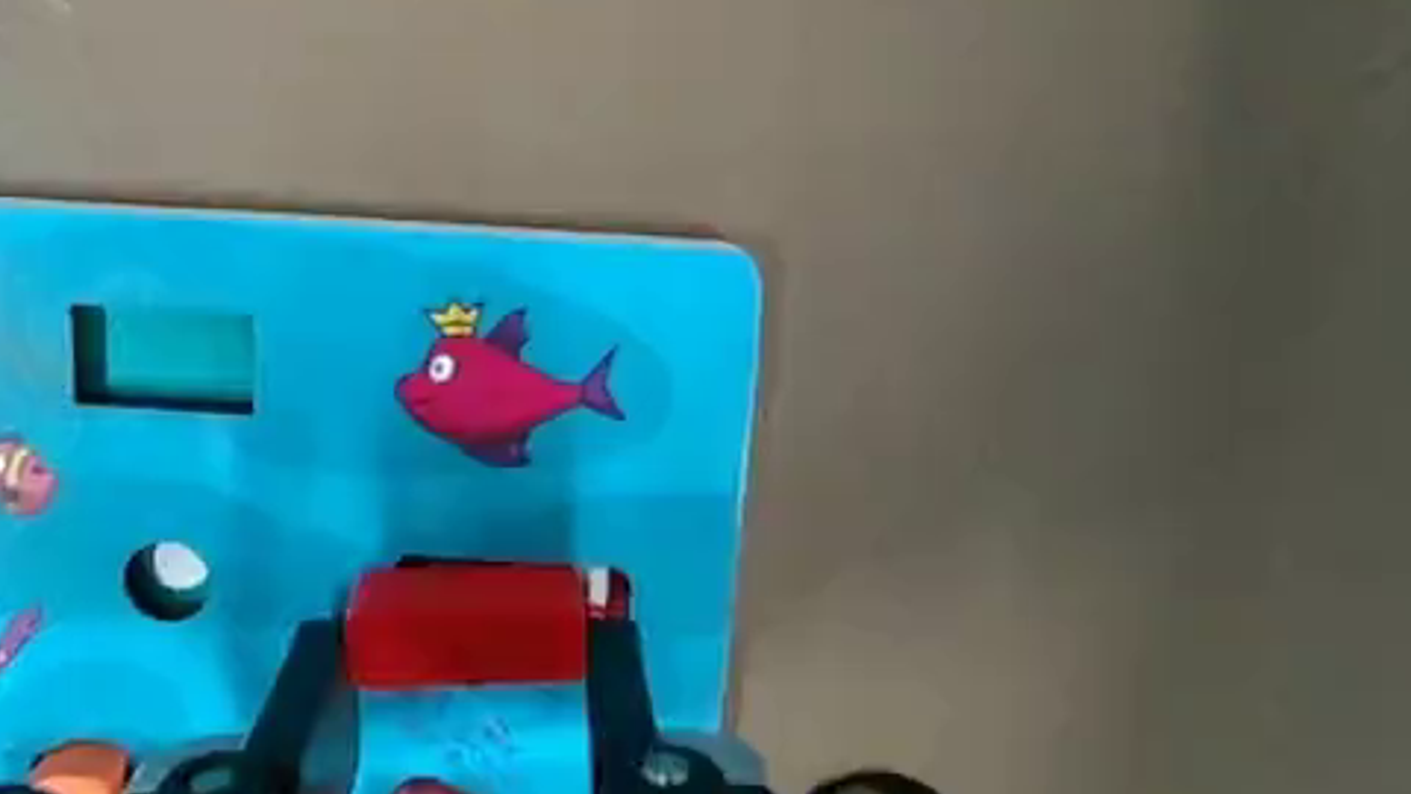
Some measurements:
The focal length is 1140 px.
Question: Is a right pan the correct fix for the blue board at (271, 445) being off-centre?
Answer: No.

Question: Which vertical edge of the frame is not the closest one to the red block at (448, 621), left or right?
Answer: Right.

